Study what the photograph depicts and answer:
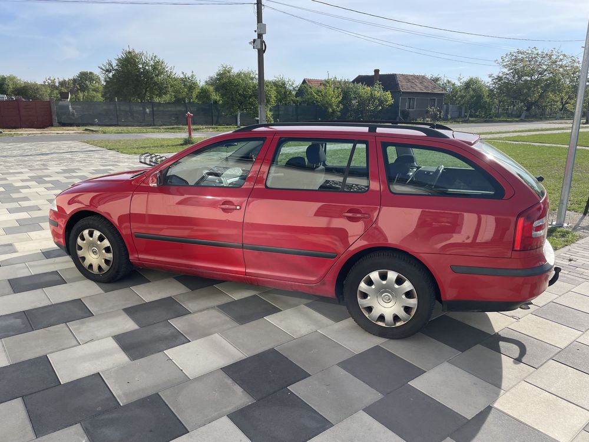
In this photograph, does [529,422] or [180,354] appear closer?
[529,422]

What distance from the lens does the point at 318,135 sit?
153 inches

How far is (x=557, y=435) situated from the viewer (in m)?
2.59

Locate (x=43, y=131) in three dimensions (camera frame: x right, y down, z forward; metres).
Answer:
(-15.62, -5.56, 27.84)

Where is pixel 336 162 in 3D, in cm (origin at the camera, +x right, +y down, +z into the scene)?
(36, -50, 379)

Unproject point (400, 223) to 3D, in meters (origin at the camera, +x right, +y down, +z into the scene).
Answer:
(0.81, 0.02, 3.40)

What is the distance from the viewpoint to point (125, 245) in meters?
4.50

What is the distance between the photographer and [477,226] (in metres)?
3.22

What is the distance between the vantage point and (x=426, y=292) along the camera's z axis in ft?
11.2

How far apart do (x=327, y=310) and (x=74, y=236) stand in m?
2.69

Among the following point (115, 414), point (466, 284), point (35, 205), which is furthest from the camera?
point (35, 205)

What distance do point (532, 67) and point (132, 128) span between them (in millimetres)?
61115

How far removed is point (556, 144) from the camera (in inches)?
837

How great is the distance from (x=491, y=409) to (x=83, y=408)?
253cm

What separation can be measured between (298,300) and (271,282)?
1.70ft

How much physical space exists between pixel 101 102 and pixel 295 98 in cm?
1666

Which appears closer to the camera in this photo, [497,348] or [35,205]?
[497,348]

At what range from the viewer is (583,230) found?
22.9ft

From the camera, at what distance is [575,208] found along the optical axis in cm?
834

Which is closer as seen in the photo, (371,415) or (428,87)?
(371,415)

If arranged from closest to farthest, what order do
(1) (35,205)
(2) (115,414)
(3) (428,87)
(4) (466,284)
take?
(2) (115,414) < (4) (466,284) < (1) (35,205) < (3) (428,87)

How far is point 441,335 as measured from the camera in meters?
3.73

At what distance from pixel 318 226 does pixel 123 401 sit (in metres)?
1.87
